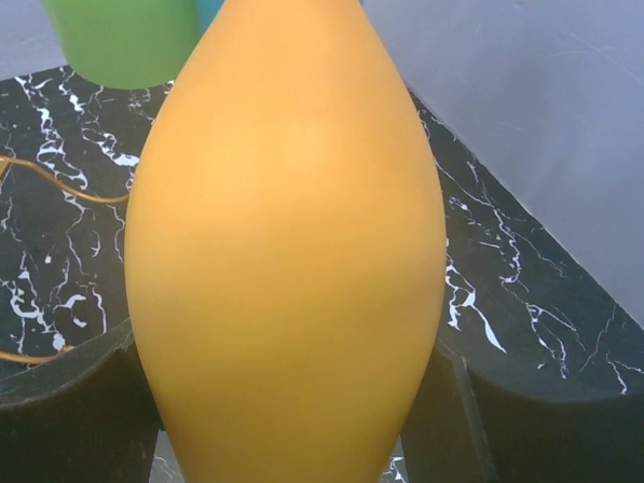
1. I'm checking: the point at column 131, row 160 further than 14 inches from the camera? Return a boolean.
true
2. distance from the point at column 590, row 100 to the point at column 466, row 443? Answer in a sentence.
From the point at column 590, row 100 to the point at column 466, row 443 it is 14 inches.
3. Looking at this photo, is the point at column 466, row 443 farther from the camera than the point at column 118, row 300? Return a boolean.
false
4. Camera distance of the point at column 590, row 100? Answer in a sentence.
The camera is separated from the point at column 590, row 100 by 14 inches.
